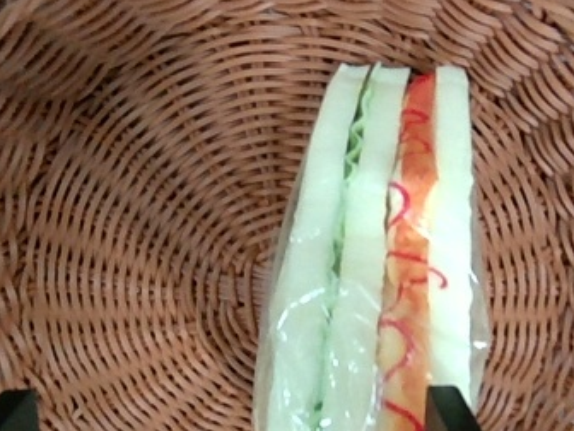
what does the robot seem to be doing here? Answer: it seems to be picking up a sandwich from a wicker basket or placing it there.
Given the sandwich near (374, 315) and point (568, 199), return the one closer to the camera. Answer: the sandwich near (374, 315)
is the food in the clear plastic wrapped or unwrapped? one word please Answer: wrapped
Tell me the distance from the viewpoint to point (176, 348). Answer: 27.4cm
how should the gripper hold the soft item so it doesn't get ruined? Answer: grip it gently by its sides so the bread doesn't get squashed.
